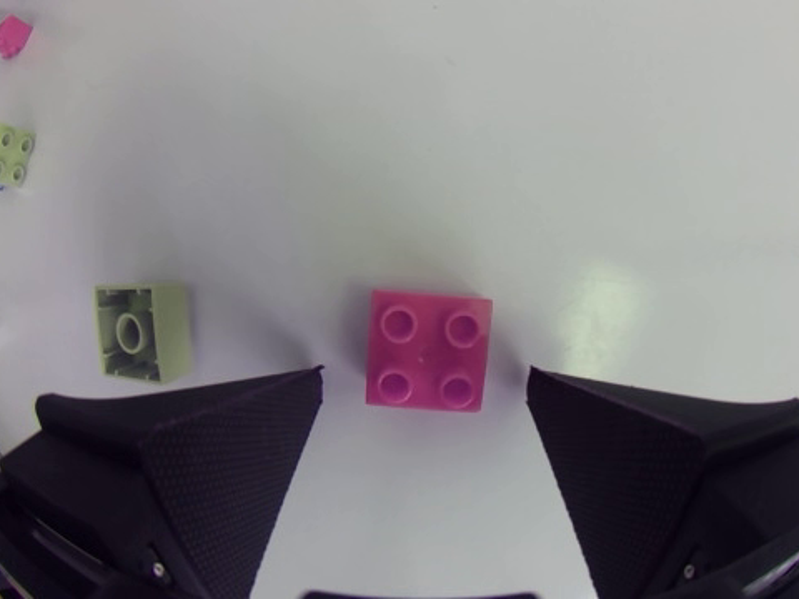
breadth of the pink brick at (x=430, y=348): 3.1 centimeters
